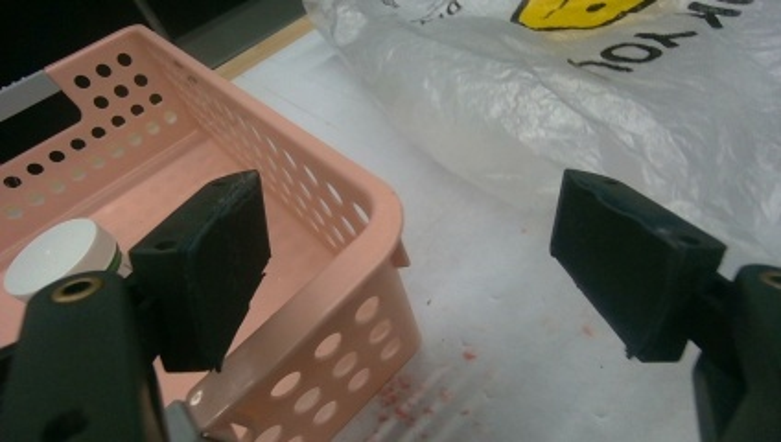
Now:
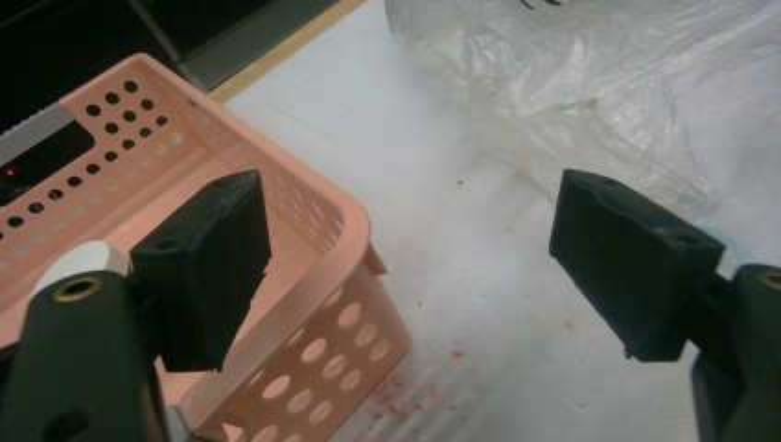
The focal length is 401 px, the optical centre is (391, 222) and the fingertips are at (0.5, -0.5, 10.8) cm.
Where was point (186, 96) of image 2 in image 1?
[188, 73]
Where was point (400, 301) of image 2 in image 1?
[408, 298]
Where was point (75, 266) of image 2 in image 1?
[57, 245]
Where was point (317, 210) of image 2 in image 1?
[333, 194]
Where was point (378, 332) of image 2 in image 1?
[391, 329]
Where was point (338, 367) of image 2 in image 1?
[348, 365]
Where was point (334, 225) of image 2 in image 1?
[353, 211]
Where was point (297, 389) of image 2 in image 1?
[306, 387]
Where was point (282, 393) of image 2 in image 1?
[291, 391]
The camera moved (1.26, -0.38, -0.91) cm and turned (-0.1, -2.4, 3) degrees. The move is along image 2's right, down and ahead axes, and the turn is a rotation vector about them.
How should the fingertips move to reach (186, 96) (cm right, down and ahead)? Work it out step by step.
Same point in image 1: (188, 73)
Lens distortion: small
Corrected for the turn = (188, 73) rotated by (0.1, 2.4, -3) degrees = (201, 85)
Disparity in x = 201 - 186 = 15 px
Pixels from centre = 201 - 391 = -190 px
Depth = (focal length * move right - pixels from centre * move ahead) / disparity = (401 * 1.26 - (-190) * (-0.91)) / 15 = (505.26 - 172.9) / 15 = 332.36 / 15 = 22.2 cm
Right of the camera = (x - centre x) * depth / focal length = (186 - 391) * 22.2 / 401 = -11.3 cm
Down from the camera = (y - centre y) * depth / focal length = (96 - 222) * 22.2 / 401 = -7.0 cm
Offset = (right, down, depth) - fingertips = (-11.3, -7.0, 22.2) - (0.5, -0.5, 10.8) = (-11.8, -6.5, 11.4) cm
Between the fingers? no
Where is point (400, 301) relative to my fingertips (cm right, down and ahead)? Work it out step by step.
Same point in image 1: (408, 298)
Lens distortion: small
Corrected for the turn = (408, 298) rotated by (0.1, 2.4, -3) degrees = (429, 296)
Disparity in x = 429 - 400 = 29 px
Pixels from centre = 429 - 391 = 38 px
Depth = (focal length * move right - pixels from centre * move ahead) / disparity = (401 * 1.26 - 38 * (-0.91)) / 29 = (505.26 - (-34.58)) / 29 = 539.84 / 29 = 18.6 cm
Right of the camera = (x - centre x) * depth / focal length = (400 - 391) * 18.6 / 401 = 0.4 cm
Down from the camera = (y - centre y) * depth / focal length = (301 - 222) * 18.6 / 401 = 3.7 cm
Offset = (right, down, depth) - fingertips = (0.4, 3.7, 18.6) - (0.5, -0.5, 10.8) = (-0.1, 4.2, 7.8) cm
Between the fingers? no
